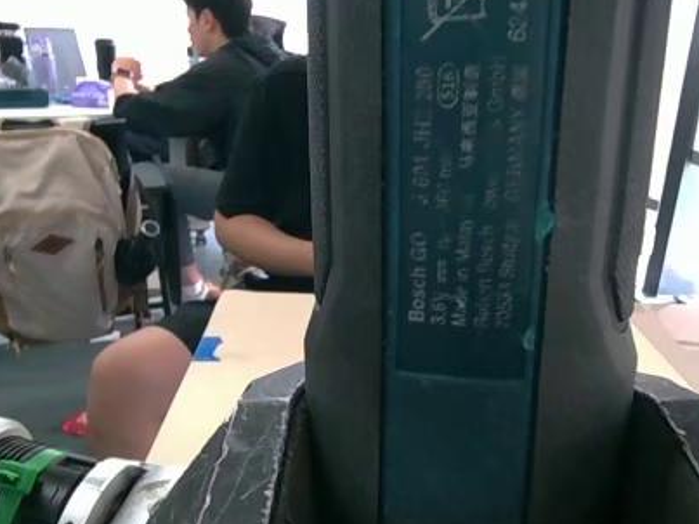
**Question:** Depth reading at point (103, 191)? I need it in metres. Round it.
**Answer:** 1.26 m

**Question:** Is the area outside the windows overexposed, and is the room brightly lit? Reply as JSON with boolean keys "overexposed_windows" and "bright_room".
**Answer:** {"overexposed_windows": true, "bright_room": true}

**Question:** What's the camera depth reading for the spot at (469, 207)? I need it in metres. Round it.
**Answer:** 0.06 m

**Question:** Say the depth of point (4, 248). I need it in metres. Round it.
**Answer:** 1.20 m

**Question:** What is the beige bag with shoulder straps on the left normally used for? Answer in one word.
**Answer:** Carrying

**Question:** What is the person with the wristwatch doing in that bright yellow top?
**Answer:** The top is dark, not bright yellow, and the person is sitting at a table with their hands raised in front of them.

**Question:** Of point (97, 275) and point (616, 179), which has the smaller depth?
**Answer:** Point (616, 179)

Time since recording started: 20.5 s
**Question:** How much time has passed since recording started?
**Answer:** 20.5 seconds

